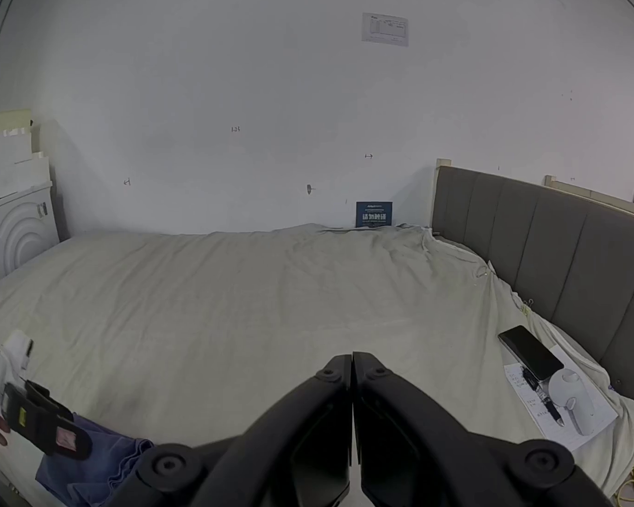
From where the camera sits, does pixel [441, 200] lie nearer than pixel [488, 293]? no
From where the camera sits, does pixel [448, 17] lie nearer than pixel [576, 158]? yes
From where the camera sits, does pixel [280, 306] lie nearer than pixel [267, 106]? yes
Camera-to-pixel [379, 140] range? approx. 43.6 in
